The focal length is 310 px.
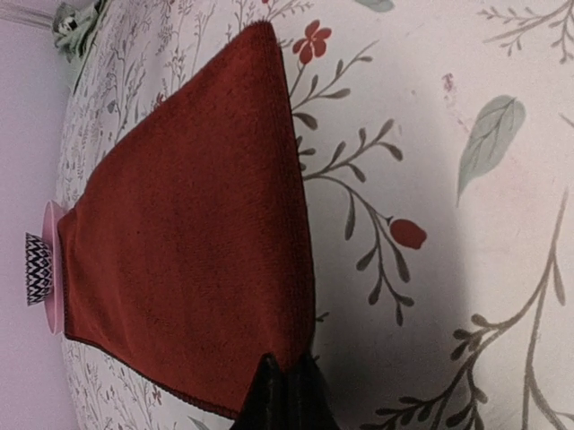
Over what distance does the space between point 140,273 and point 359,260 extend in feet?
0.400

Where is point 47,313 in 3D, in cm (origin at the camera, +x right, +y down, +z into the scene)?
(-38.0, 16.5, 37.2)

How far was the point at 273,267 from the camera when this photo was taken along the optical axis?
0.302 feet

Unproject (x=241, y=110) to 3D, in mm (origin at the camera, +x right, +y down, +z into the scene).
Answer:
(-15, -36, 105)

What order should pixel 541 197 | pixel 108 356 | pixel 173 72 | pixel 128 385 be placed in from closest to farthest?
pixel 541 197 < pixel 173 72 < pixel 128 385 < pixel 108 356

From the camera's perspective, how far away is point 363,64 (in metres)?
0.089

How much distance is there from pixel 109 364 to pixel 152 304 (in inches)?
6.14

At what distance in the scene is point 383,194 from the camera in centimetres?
8.3

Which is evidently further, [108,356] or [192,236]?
[108,356]

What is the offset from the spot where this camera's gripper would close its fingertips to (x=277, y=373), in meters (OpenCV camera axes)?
(-0.002, -0.006, -0.015)

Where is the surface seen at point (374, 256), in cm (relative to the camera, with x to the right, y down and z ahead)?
(2.5, 1.3, 8.3)

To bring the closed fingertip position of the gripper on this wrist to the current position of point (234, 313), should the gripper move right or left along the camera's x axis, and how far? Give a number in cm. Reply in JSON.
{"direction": "left", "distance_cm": 1.8}

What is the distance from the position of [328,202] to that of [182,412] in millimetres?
148

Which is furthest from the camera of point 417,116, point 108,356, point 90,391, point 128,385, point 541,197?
point 90,391

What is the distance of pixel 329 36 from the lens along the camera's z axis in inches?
3.88

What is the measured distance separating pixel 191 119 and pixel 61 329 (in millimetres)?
370

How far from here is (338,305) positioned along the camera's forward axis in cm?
8.9

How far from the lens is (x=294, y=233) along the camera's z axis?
9.5 cm

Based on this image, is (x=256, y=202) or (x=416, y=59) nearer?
(x=416, y=59)

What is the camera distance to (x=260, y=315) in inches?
3.74

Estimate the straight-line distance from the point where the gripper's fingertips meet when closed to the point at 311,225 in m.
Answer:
0.048

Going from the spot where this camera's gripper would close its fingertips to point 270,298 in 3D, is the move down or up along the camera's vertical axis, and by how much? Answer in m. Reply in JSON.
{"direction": "up", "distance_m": 0.025}

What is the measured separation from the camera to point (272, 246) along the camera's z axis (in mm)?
93

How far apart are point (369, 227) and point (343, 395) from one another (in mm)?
55

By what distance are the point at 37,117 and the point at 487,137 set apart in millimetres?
725

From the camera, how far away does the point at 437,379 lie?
0.067 metres

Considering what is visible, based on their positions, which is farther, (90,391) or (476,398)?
(90,391)
